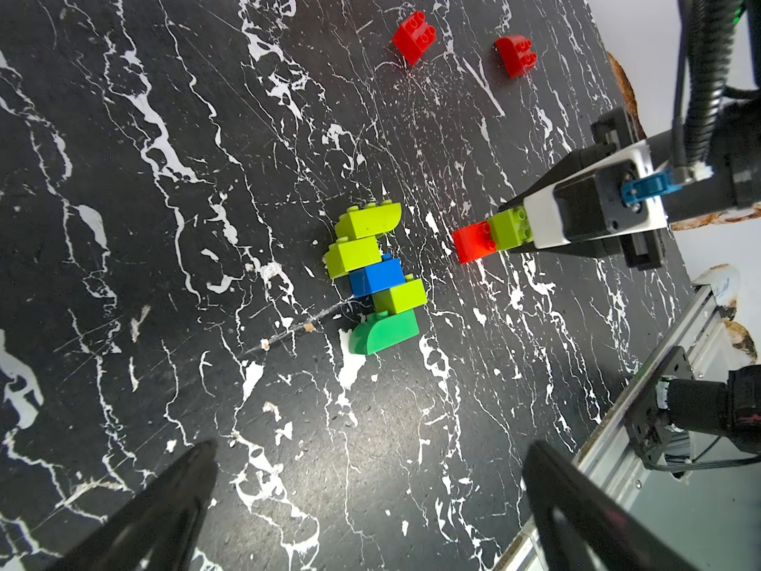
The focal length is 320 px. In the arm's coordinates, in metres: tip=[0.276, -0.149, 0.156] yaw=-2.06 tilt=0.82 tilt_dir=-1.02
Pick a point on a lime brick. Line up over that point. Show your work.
Lime brick: at (406, 296)
Spot straight below the gripper: (275, 400)
Offset right in the image ~ 0.085 m
Offset up in the image ~ 0.069 m
Image right, in the arm's axes = (cos(yaw), sin(yaw)) = (cos(-2.06), sin(-2.06)) = (-0.470, -0.883)
Image up, in the arm's axes = (-sin(yaw), cos(yaw)) = (0.883, -0.470)
Move = offset right * image right + offset up * image up = 0.085 * (-0.470, -0.883) + 0.069 * (0.883, -0.470) = (0.021, -0.107) m
Target = tip + move = (0.276, -0.149) + (0.021, -0.107) = (0.297, -0.256) m
Length of the move = sqrt(0.021**2 + (-0.107)**2) = 0.109 m
Lined up to begin with (within 0.02 m)? 0.109 >= 0.02, so no
